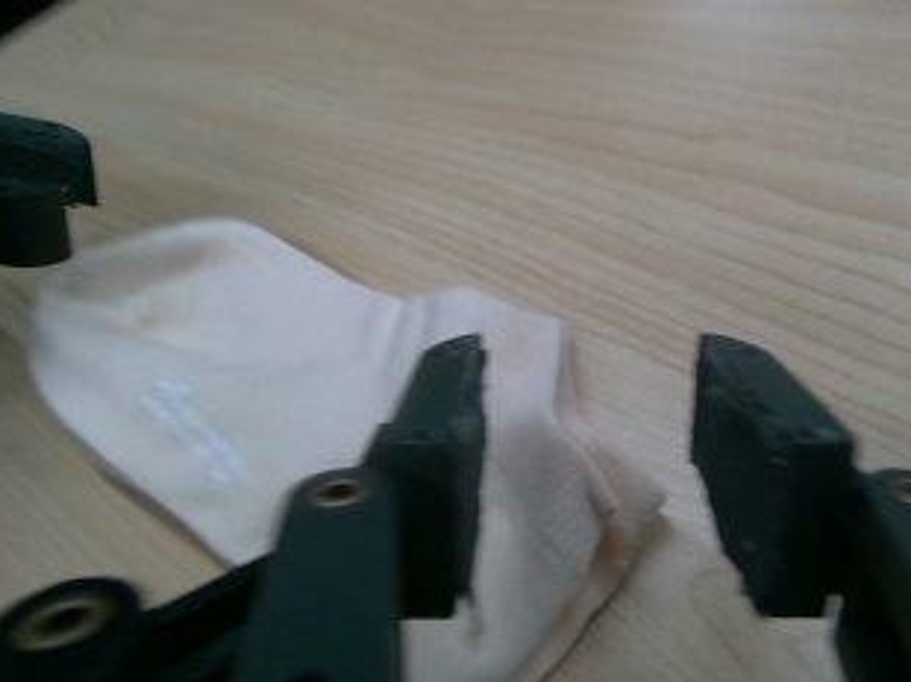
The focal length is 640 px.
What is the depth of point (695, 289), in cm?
17.4
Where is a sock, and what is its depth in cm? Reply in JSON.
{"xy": [221, 360], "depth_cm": 19.1}
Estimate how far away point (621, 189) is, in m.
0.203
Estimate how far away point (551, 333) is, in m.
0.172
